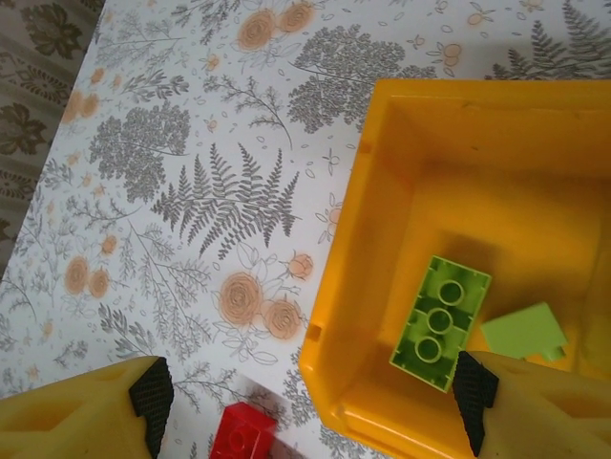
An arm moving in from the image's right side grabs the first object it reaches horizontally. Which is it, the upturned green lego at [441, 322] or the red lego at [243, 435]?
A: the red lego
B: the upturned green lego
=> B
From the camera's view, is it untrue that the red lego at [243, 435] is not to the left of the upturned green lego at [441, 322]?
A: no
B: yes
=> B
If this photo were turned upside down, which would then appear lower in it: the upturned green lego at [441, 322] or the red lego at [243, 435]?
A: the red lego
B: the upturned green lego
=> B
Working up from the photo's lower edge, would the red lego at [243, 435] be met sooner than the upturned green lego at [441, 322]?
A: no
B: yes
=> B
